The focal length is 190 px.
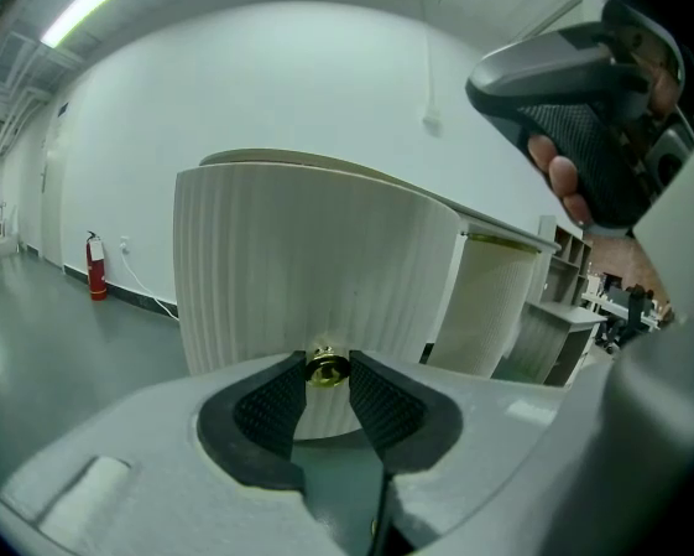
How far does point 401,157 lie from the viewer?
802 millimetres

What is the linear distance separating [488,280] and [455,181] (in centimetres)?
60.9

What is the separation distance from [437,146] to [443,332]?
0.917 metres

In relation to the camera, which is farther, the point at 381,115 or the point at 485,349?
the point at 381,115

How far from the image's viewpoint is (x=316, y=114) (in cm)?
70.0

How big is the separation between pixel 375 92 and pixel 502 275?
101.4 cm

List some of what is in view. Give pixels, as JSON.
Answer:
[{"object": "small brass knob", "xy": [327, 370]}]

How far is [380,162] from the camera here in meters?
0.801

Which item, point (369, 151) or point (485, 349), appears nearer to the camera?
point (485, 349)

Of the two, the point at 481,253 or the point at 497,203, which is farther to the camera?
the point at 497,203

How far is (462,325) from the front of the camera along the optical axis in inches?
26.26

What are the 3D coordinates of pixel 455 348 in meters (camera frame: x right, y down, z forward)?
(0.441, 0.290, 0.690)

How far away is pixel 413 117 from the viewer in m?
0.742

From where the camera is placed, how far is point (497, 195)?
2.973 feet

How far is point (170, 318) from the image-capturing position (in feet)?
2.801

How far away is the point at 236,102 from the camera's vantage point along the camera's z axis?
0.621m

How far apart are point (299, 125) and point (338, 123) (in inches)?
7.34

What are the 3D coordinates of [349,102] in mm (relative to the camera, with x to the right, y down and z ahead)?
(27, -861, 695)
